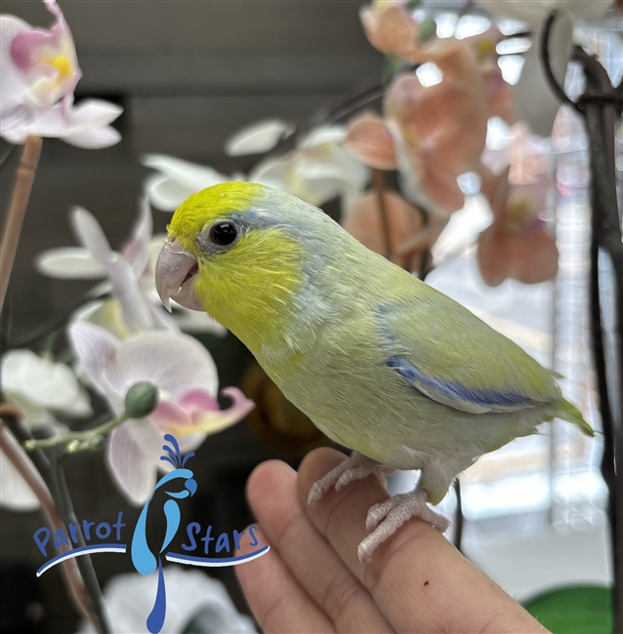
**Question:** Estimate the distance from the camera to the parrotlet @ (357,345). Use centimeters.
**Answer:** approximately 15.4 centimetres

